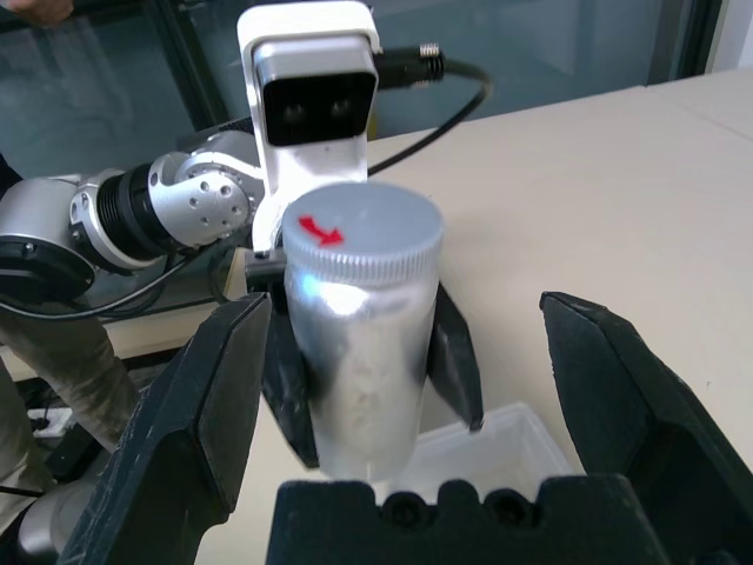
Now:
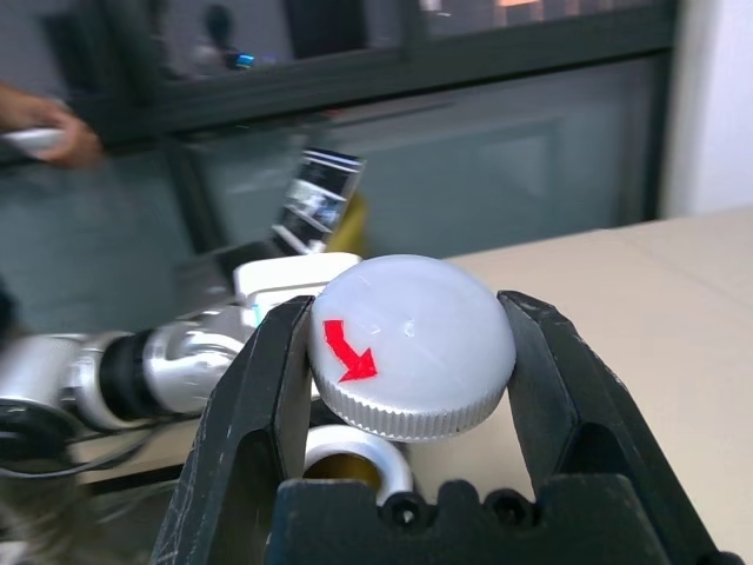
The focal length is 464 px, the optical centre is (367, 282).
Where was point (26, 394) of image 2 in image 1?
[31, 232]
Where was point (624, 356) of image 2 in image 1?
[646, 210]
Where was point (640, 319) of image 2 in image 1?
[667, 175]
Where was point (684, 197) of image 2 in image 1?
[728, 58]
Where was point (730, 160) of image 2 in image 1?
out of view
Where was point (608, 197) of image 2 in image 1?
[642, 62]
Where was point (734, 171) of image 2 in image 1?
out of view
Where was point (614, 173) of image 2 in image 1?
[651, 33]
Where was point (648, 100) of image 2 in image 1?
out of view
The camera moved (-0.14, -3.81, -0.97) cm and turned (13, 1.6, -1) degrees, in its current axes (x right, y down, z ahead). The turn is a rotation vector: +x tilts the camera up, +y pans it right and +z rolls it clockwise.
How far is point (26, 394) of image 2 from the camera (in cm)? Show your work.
Match in image 1: (31, 232)
Lens distortion: small
Without the rotation = (31, 232) rotated by (-13, -1.6, 1) degrees = (11, 332)
Parallax in y = 332 − 394 = -62 px
Pixels from centre = 332 − 282 = 50 px
Depth = (focal length × move down − pixels from centre × move ahead) / parallax = (464 × (-3.81) − 50 × (-0.97)) / (-62) = (-1767.84 − (-48.5)) / (-62) = -1719.34 / (-62) = 27.7 cm
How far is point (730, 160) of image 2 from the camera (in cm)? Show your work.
Match in image 1: out of view, so can't triangulate
Estimated depth ≈ 140.4 cm
